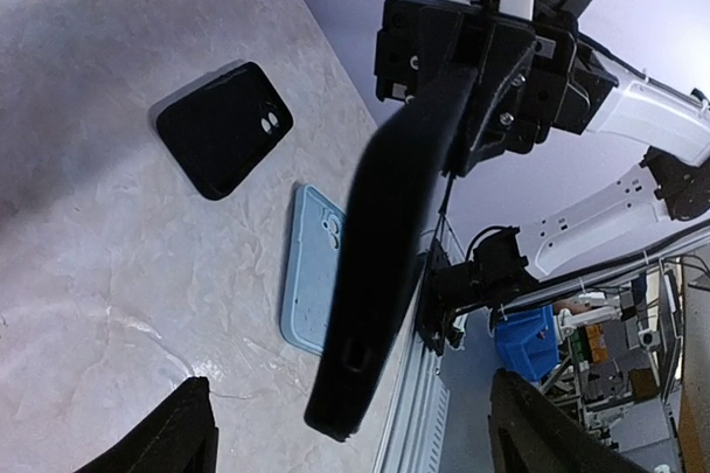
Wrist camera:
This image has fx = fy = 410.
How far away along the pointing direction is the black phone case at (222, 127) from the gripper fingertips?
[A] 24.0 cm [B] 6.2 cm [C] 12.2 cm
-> A
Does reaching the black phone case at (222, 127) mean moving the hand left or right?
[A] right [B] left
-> B
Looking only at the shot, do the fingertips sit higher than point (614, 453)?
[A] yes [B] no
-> A
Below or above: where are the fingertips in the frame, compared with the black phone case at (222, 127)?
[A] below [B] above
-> A
